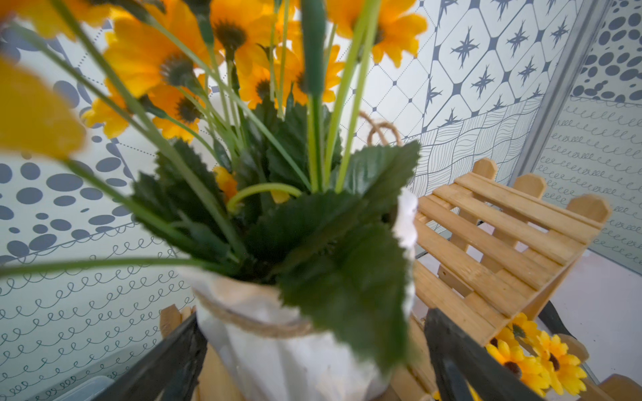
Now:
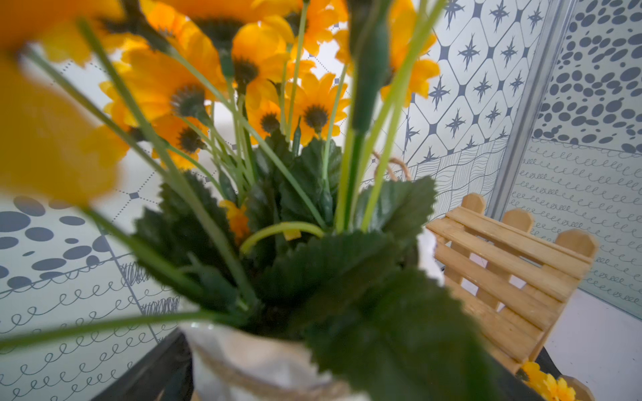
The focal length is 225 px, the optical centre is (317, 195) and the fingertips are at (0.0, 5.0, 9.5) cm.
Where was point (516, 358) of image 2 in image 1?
[506, 313]
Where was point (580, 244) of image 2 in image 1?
[593, 209]
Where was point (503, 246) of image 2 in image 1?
[511, 211]
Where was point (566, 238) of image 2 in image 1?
[579, 203]
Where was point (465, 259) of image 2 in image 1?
[471, 226]
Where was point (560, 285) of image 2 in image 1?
[562, 249]
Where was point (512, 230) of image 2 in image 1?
[521, 195]
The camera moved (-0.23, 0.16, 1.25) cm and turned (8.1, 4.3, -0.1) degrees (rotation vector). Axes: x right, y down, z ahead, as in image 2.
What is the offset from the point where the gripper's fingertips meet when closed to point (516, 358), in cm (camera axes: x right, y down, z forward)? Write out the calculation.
Same point in image 1: (506, 313)
Lens distortion: small
Without the rotation = (506, 313) rotated by (-8.1, -4.3, 0.1) degrees = (493, 348)
Shift in x = 493 − 516 = -23 px
Pixels from centre = 493 − 317 = 176 px
Depth = (focal length × move right − pixels from centre × move ahead) ÷ shift = (225 × (-0.23) − 176 × 1.25) ÷ (-23) = (-51.75 − 220) ÷ (-23) = -271.75 ÷ (-23) = 11.8 cm
Right of the camera ≈ 10.5 cm
Down from the camera ≈ 8.0 cm
From the fingertips = (right, down, depth) − fingertips = (10.5, 8.0, 11.8) − (0.0, 5.0, 9.5) = (10.5, 3.0, 2.3) cm
Is that point where the fingertips would close? no
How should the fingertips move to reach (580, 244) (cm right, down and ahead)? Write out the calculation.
Same point in image 1: (593, 209)
Lens distortion: small
Without the rotation = (593, 209) rotated by (-8.1, -4.3, 0.1) degrees = (559, 239)
Shift in x = 559 − 580 = -21 px
Pixels from centre = 559 − 317 = 242 px
Depth = (focal length × move right − pixels from centre × move ahead) ÷ shift = (225 × (-0.23) − 242 × 1.25) ÷ (-21) = (-51.75 − 302.5) ÷ (-21) = -354.25 ÷ (-21) = 16.9 cm
Right of the camera ≈ 19.9 cm
Down from the camera ≈ 3.5 cm
From the fingertips = (right, down, depth) − fingertips = (19.9, 3.5, 16.9) − (0.0, 5.0, 9.5) = (19.9, -1.5, 7.4) cm
Is that point where the fingertips would close? no
